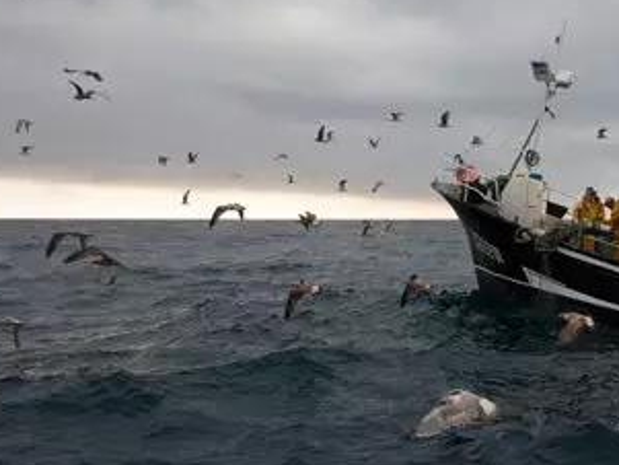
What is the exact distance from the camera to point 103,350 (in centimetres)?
2306

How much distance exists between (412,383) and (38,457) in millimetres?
7736

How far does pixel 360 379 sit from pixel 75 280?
92.2 feet

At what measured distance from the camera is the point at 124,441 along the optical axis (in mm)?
15018

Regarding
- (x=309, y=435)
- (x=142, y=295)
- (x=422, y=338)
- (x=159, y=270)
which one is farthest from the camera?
(x=159, y=270)

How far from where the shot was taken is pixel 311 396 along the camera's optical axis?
1769 cm

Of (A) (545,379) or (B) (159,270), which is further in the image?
(B) (159,270)

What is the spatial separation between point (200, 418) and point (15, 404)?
151 inches

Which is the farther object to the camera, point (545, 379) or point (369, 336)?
point (369, 336)

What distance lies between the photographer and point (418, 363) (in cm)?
2051

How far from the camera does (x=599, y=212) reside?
25.2 m

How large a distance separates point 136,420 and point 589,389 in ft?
30.2

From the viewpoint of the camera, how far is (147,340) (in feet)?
81.5

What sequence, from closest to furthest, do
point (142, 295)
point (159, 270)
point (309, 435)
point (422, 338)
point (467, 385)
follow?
1. point (309, 435)
2. point (467, 385)
3. point (422, 338)
4. point (142, 295)
5. point (159, 270)

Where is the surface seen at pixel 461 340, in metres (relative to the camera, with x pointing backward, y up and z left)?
(-23.38, -3.06, -4.31)

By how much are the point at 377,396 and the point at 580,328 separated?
24.2 feet

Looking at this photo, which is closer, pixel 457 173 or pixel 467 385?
pixel 467 385

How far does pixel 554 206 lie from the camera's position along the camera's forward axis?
29.3 m

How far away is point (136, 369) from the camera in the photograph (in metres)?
20.6

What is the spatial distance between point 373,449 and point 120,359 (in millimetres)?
9916

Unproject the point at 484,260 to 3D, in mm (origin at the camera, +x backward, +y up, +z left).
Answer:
(-29854, -1028, -6365)

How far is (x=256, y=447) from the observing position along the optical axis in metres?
14.5

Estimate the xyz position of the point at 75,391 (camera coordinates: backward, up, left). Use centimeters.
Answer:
(-1803, -323, 471)
